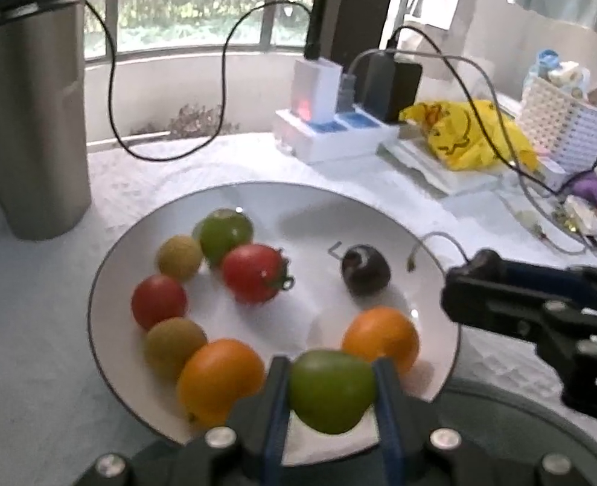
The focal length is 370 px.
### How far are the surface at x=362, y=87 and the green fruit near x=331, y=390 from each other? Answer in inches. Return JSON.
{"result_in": 13.5}

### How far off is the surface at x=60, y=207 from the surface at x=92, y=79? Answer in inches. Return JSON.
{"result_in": 63.6}

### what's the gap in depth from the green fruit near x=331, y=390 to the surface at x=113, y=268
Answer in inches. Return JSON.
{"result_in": 2.7}

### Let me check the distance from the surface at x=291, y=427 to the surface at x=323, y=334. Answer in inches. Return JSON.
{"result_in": 2.2}

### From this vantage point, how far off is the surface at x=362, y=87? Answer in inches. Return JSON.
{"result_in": 14.5}

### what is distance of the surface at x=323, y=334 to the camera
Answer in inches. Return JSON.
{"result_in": 7.1}

